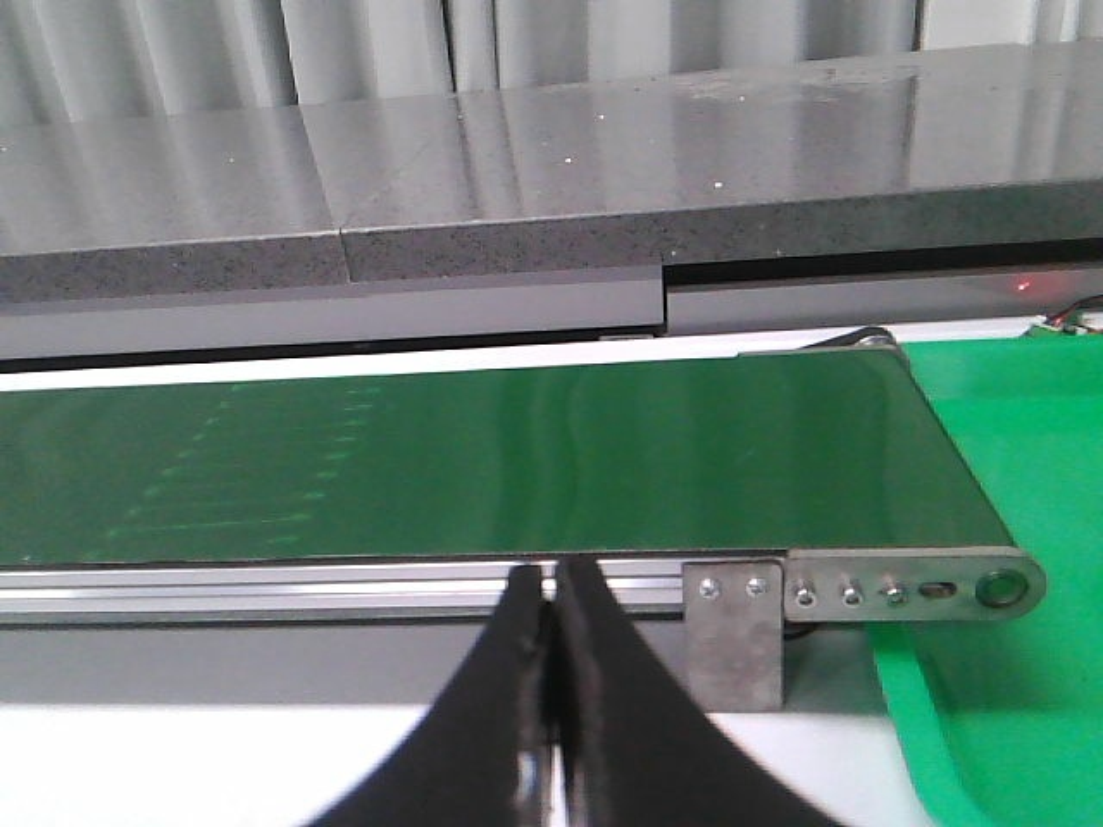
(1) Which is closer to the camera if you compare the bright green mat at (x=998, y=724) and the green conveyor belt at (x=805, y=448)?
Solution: bright green mat
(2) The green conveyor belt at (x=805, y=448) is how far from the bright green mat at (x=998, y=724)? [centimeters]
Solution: 11.7
